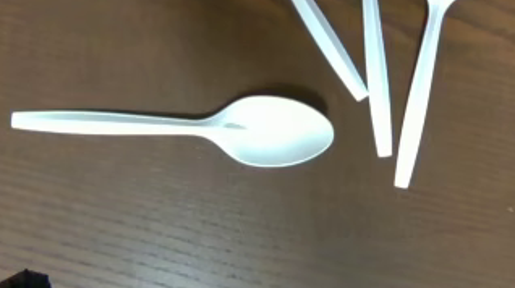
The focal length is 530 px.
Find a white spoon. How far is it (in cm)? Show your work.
Location: (271, 131)
Endpoints: (44, 131), (332, 131)
Span in the image = 332 − 44 = 288 px
Physical span ≈ 15.2 cm
Distance = focal length × physical span ÷ span in the image = 530 × 15.2 ÷ 288 = 28.0 cm
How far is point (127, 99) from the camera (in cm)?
28.2
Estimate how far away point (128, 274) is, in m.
0.280
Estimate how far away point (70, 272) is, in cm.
27.7
